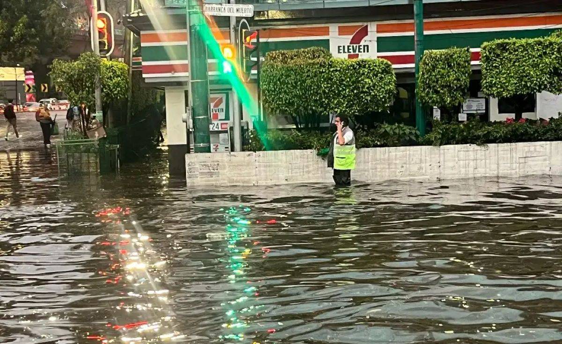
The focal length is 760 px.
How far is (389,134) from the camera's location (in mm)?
16453

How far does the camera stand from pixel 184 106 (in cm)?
2253

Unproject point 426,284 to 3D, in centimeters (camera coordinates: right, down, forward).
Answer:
(137, 106, 715)

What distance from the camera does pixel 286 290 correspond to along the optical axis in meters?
7.11

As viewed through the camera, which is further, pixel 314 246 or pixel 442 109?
pixel 442 109

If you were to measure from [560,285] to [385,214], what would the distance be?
180 inches

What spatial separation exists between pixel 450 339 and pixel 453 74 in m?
12.2

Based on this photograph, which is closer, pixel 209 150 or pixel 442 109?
pixel 209 150

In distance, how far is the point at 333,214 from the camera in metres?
11.5

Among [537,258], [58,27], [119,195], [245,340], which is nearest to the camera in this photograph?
[245,340]

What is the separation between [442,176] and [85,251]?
885 cm

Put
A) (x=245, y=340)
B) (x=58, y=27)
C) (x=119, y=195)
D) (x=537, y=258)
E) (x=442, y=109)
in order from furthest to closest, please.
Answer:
(x=58, y=27), (x=442, y=109), (x=119, y=195), (x=537, y=258), (x=245, y=340)

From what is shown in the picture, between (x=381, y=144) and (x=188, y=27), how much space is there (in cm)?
479

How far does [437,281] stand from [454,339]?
67.3 inches

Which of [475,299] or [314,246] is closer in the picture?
[475,299]

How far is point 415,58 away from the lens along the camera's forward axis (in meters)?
17.5

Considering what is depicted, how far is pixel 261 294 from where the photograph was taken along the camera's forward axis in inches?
276

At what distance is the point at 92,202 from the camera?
13844 mm

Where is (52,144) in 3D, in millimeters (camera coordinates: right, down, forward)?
(-9065, -1078, 30141)

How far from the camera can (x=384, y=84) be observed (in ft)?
55.9

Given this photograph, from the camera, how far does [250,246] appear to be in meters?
9.34

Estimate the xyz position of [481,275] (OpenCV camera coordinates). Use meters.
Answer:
(1.97, 1.02, 7.44)

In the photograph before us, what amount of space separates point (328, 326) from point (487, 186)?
9.34 meters
